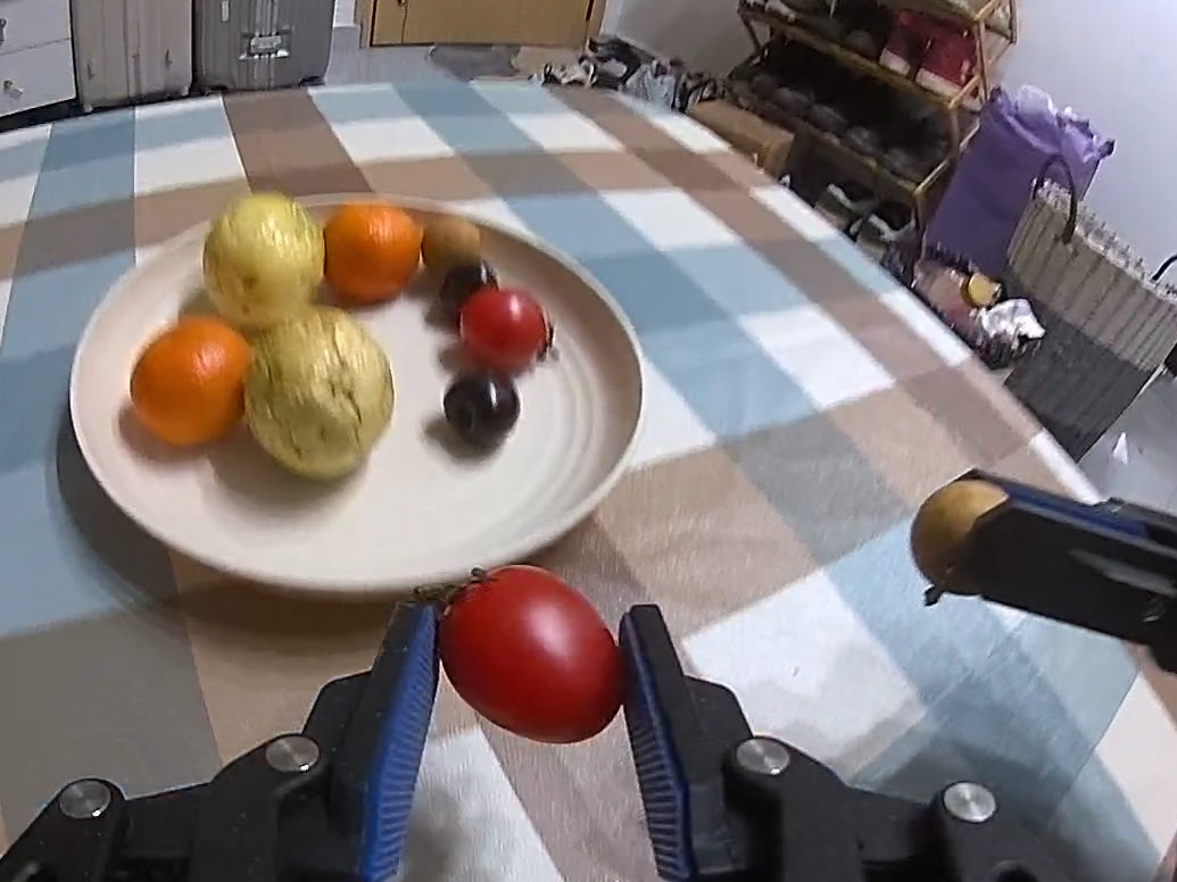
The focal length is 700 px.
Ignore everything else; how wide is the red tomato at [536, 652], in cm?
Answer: That'd be about 3.4 centimeters.
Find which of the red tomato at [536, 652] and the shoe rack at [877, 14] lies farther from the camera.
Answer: The shoe rack lies farther out.
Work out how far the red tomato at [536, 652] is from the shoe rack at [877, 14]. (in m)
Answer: It comes to 2.133 meters.
